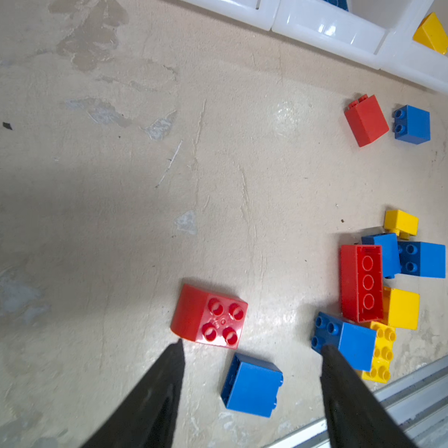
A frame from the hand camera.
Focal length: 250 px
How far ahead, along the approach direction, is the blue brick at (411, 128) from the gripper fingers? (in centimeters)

The blue brick at (411, 128) is 22.6 cm ahead.

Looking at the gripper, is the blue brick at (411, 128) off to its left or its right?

Right!

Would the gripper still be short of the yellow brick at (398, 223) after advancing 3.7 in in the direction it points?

Yes

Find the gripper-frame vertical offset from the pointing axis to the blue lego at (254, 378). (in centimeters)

The gripper's vertical error to the blue lego at (254, 378), expressed in its own frame, is 10.1 cm down.

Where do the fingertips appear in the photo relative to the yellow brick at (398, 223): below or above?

In the photo, the fingertips are below the yellow brick at (398, 223).

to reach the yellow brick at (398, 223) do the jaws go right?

Yes

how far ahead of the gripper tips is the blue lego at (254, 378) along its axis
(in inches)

Looks like 2.3 in.

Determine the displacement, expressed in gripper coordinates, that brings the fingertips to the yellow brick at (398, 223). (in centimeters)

Shift 15.4 cm right, 3.5 cm down and 16.8 cm forward.

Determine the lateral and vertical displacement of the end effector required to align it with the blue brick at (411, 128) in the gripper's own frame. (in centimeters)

To line the gripper up with the blue brick at (411, 128) in its own frame, it should move 17.9 cm right and 4.5 cm up.

